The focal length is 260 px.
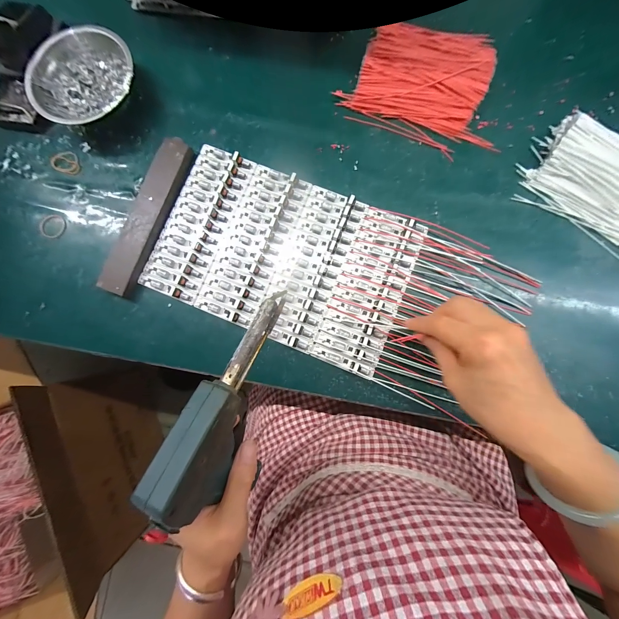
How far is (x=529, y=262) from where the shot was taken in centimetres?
31.1

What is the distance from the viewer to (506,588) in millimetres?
165

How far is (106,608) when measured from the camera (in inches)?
38.64

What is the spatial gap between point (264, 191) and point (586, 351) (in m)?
0.408

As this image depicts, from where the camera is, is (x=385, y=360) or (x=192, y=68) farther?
(x=192, y=68)

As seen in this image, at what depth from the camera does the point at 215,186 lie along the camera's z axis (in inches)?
12.84

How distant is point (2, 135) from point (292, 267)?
0.421 meters

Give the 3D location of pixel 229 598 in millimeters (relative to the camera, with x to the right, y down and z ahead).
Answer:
(-75, 270, 248)

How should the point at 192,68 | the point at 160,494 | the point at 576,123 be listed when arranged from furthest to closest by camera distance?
the point at 192,68, the point at 576,123, the point at 160,494

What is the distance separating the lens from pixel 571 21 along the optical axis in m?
0.330

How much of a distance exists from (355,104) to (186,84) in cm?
21.9

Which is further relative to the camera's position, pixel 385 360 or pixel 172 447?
pixel 385 360

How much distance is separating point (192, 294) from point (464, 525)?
34.1cm

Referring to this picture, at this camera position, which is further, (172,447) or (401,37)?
(401,37)

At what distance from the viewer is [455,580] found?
0.564 feet

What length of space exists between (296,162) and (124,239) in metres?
0.229

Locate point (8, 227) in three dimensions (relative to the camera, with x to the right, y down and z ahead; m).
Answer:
(-0.388, -0.106, 0.340)

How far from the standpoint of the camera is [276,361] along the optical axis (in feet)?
1.012

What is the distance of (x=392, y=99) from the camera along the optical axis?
325mm

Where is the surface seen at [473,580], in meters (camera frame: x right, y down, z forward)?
(0.105, 0.174, 0.170)

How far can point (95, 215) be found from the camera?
330 millimetres

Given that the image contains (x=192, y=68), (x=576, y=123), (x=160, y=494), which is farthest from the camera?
(x=192, y=68)

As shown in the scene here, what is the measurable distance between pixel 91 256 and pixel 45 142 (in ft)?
0.547
